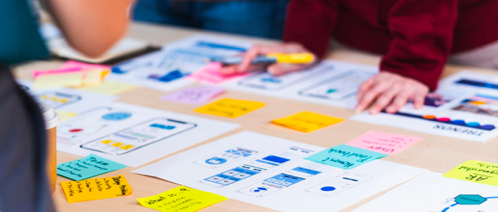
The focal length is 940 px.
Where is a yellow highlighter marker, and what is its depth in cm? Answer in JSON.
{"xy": [269, 59], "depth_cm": 126.1}
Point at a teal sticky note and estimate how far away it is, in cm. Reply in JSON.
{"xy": [345, 156], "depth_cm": 95.5}
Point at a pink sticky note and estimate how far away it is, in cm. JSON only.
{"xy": [384, 142], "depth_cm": 99.2}
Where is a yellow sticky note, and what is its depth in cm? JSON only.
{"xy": [96, 189], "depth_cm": 90.0}
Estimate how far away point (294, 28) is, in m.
1.343
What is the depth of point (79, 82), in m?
1.232
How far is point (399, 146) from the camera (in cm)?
97.7
